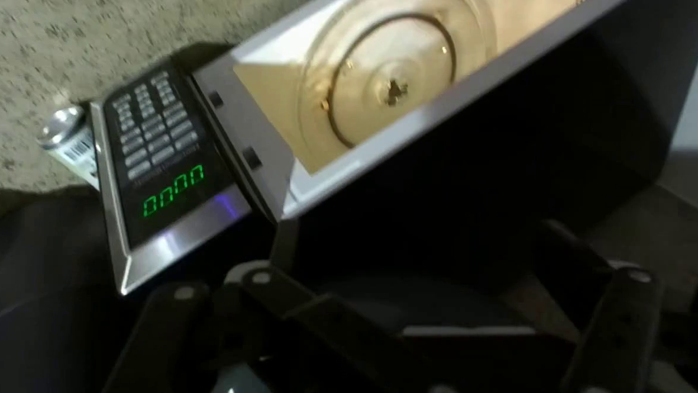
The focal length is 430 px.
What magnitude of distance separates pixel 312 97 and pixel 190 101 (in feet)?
0.603

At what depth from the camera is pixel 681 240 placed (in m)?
0.506

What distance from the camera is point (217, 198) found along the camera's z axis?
0.824ft

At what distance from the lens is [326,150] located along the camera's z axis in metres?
0.544

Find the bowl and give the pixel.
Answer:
(244, 387)

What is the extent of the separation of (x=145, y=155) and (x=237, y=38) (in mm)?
214

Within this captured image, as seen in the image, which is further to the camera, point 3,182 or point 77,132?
point 3,182

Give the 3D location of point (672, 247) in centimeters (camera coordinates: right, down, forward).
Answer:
(36.9, 5.8, 50.4)

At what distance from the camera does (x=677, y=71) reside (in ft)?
1.271

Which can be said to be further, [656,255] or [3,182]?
[656,255]

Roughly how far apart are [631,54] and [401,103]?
26.8 cm

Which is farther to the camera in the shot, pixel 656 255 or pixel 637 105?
pixel 656 255

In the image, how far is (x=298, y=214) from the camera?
0.269 meters

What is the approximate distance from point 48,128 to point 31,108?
2.6 centimetres

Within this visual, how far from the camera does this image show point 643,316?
0.310ft

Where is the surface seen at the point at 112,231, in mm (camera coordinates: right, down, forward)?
(-148, 22, 269)

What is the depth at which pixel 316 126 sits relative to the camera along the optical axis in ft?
1.700

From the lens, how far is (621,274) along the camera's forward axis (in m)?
0.121
